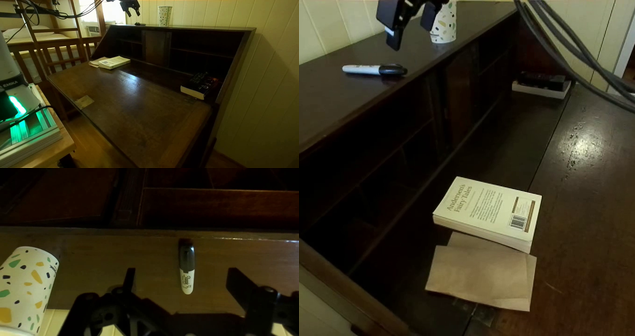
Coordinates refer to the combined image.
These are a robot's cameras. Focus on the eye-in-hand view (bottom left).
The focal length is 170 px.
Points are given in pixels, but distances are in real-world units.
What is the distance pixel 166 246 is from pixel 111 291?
5.01 inches

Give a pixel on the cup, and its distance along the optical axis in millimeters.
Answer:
(26, 284), 209 millimeters

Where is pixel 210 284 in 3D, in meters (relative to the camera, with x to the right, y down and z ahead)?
(0.108, 0.057, 0.308)

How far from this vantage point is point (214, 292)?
0.33 m

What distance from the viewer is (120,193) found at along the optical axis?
0.956ft

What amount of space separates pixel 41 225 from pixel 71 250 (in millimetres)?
49

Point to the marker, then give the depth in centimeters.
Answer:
[187, 282], 27.6 centimeters

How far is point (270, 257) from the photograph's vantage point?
0.23 m

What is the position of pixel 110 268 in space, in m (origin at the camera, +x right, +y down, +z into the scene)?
(-0.066, 0.026, 0.282)

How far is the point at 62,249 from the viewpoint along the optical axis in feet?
0.81

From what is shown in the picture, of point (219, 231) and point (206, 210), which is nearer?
point (219, 231)

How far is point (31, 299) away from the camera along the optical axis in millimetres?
208

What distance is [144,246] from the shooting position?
0.23 metres

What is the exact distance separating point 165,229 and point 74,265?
16.4 centimetres

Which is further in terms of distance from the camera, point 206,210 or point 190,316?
point 206,210

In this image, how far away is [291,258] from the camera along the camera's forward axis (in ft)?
0.77

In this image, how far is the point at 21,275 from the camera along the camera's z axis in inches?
8.34

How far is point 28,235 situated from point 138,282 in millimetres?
183

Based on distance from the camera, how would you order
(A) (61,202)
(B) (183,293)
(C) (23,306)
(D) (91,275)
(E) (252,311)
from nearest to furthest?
(E) (252,311) → (C) (23,306) → (A) (61,202) → (D) (91,275) → (B) (183,293)
